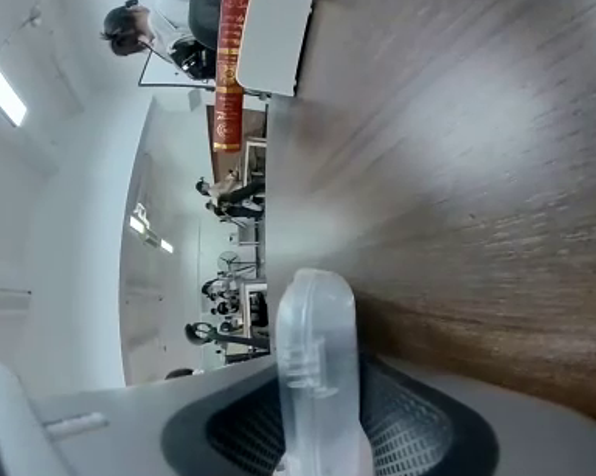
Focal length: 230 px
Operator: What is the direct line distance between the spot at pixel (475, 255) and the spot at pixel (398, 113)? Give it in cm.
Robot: about 7.2 centimeters
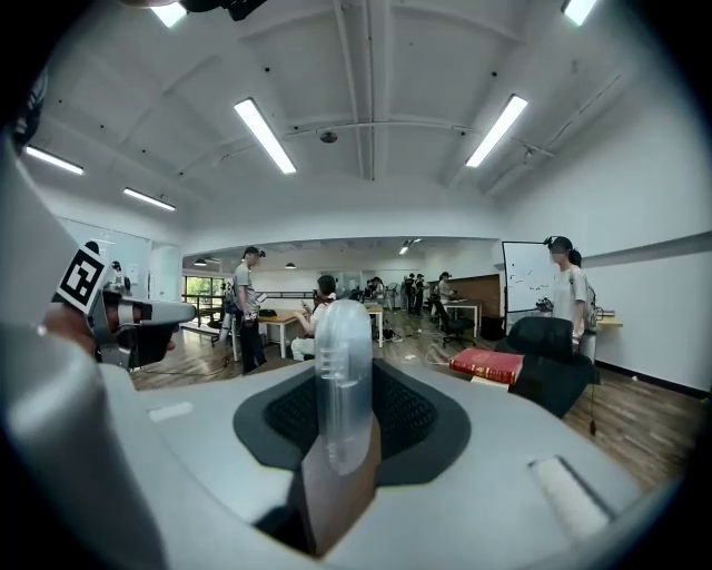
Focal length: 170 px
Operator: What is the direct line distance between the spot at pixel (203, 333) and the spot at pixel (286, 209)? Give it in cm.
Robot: about 381.3 centimeters
